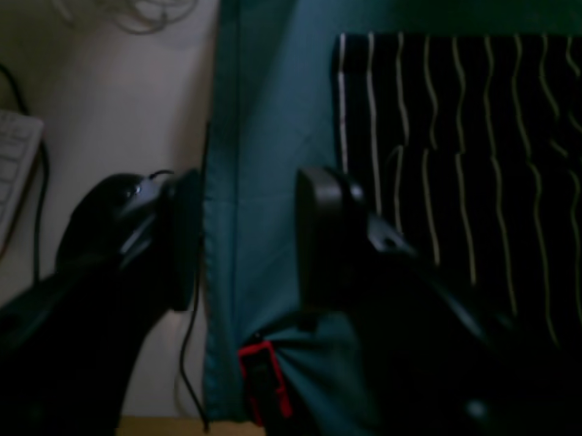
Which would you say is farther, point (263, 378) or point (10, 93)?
point (10, 93)

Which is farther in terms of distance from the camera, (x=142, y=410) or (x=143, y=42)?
(x=143, y=42)

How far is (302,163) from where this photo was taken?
29.1 cm

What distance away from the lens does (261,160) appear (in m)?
0.287

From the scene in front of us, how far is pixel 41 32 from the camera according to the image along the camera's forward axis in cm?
30.8

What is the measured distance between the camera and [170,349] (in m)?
0.248

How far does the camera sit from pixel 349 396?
25.0 cm

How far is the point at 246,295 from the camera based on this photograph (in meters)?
0.260

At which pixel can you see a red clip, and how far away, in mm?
(265,380), 230 mm

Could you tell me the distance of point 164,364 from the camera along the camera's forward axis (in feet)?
0.804

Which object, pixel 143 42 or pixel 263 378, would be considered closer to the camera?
pixel 263 378

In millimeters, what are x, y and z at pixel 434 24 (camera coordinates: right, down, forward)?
(139, -190, 340)

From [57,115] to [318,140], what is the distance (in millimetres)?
242

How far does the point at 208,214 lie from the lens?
263mm

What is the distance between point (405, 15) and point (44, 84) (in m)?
0.356

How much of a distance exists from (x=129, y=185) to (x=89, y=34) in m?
0.180

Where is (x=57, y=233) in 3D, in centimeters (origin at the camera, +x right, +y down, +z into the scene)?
(-19.7, 1.3, 26.1)

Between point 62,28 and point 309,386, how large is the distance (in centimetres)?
40.2
